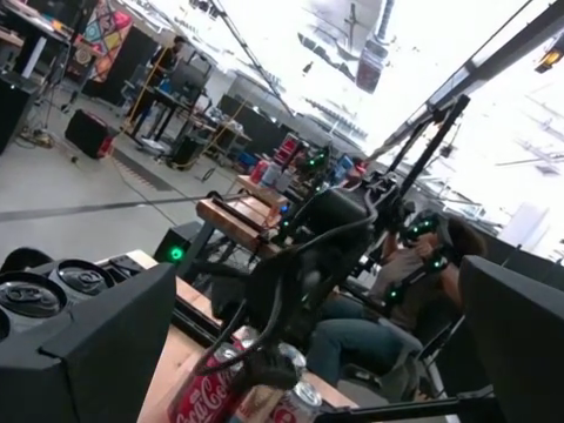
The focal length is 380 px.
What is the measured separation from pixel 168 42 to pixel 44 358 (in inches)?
235.55

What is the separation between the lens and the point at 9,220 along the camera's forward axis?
2.346 metres

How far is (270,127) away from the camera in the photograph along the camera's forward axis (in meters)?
5.372

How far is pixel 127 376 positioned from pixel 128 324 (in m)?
0.011

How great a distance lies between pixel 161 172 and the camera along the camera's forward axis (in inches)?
209.56

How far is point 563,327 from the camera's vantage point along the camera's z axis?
73 millimetres

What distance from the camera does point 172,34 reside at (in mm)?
5304

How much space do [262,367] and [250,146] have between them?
16.995 feet

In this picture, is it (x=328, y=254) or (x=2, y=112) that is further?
(x=2, y=112)

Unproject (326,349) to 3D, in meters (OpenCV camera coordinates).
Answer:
(0.207, 0.654, 1.802)

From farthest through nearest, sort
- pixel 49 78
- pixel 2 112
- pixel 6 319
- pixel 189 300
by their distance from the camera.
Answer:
1. pixel 49 78
2. pixel 2 112
3. pixel 189 300
4. pixel 6 319

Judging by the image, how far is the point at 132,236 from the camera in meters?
3.127

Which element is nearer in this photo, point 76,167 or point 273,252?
point 273,252

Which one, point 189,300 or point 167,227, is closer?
point 189,300

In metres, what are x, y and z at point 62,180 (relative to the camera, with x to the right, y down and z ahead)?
(-1.997, -0.283, 3.390)

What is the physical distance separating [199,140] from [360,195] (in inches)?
207.84

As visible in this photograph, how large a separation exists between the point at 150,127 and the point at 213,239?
13.676 ft

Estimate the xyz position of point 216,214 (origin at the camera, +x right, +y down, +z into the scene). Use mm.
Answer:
(-312, 14, 1811)

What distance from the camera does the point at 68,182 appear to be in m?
3.403

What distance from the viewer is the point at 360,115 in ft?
16.861

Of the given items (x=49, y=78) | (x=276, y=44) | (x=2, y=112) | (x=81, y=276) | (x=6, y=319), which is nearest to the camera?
(x=6, y=319)

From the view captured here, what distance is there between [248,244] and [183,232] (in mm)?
665

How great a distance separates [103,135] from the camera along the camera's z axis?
14.063 ft
